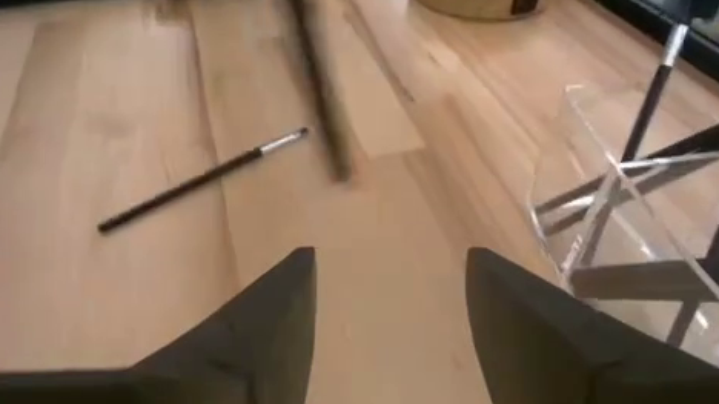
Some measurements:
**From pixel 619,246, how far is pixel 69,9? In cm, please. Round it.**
50cm

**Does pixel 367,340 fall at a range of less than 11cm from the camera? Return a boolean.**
False

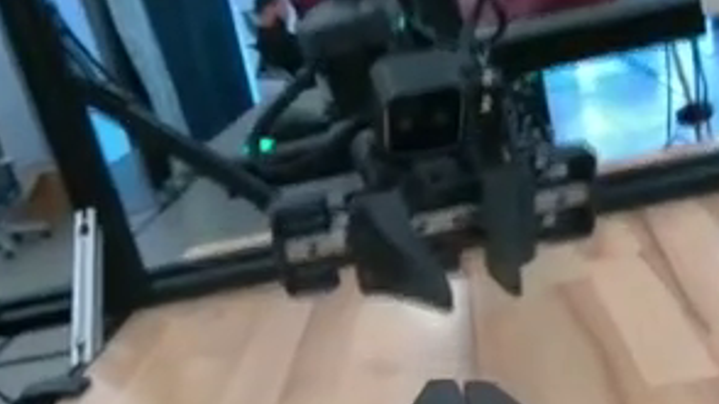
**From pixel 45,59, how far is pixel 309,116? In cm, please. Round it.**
45cm

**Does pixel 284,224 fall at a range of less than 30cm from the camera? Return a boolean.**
False

